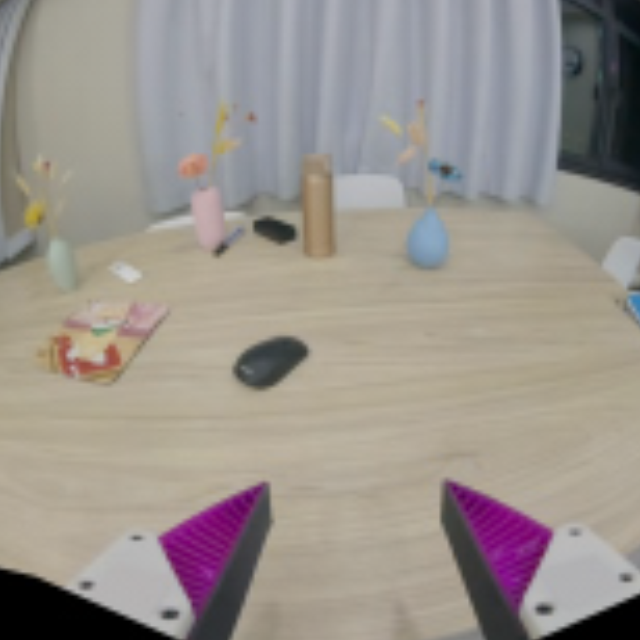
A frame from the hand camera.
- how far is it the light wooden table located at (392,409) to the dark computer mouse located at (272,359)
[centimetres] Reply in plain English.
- Straight-line distance, the light wooden table located at (392,409) to the dark computer mouse located at (272,359): 16.5 cm.
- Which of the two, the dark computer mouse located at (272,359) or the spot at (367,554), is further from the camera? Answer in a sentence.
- In this photo, of the dark computer mouse located at (272,359) and the spot at (367,554), the more distant one is the dark computer mouse located at (272,359).
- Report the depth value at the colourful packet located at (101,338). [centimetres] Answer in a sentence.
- The colourful packet located at (101,338) has a depth from the camera of 55.9 cm.
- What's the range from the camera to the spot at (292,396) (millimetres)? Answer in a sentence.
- The camera is separated from the spot at (292,396) by 447 mm.
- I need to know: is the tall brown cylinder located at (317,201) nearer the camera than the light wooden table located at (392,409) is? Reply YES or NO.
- NO
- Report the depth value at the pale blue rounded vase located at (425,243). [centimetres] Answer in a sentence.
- Seen from the camera, the pale blue rounded vase located at (425,243) lies at a depth of 66.9 cm.
